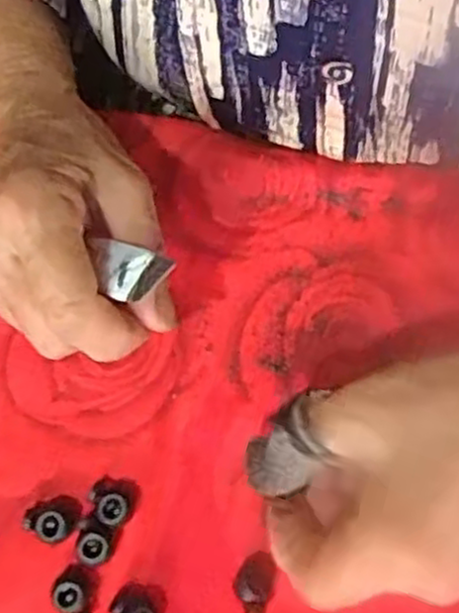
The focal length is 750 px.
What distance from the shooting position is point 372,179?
32.8 centimetres

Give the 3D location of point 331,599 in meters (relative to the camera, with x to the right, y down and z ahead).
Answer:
(0.035, 0.097, 0.267)

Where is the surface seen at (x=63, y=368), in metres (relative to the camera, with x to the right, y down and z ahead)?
(-0.071, 0.026, 0.329)

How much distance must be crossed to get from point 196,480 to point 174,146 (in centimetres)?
14.3

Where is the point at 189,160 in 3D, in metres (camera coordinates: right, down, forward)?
(-0.018, -0.065, 0.329)

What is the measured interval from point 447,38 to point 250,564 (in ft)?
0.717

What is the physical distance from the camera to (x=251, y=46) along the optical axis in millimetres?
268

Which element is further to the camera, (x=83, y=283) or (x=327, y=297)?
(x=327, y=297)

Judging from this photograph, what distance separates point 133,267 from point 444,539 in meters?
0.133

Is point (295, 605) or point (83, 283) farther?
point (295, 605)

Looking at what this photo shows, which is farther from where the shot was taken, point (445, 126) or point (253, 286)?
point (253, 286)

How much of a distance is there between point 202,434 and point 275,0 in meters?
0.178

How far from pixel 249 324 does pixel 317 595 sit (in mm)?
111

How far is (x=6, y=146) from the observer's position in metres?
0.272

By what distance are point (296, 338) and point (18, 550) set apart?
0.471ft

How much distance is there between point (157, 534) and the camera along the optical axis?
0.325 meters

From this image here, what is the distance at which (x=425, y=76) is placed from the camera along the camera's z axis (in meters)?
0.264

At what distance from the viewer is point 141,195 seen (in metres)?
0.281

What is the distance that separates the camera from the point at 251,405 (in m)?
0.328

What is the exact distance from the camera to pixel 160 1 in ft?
0.884

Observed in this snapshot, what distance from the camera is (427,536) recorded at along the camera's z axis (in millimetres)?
244

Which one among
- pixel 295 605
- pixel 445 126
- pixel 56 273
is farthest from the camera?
pixel 295 605

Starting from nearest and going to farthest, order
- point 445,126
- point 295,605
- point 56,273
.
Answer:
1. point 56,273
2. point 445,126
3. point 295,605
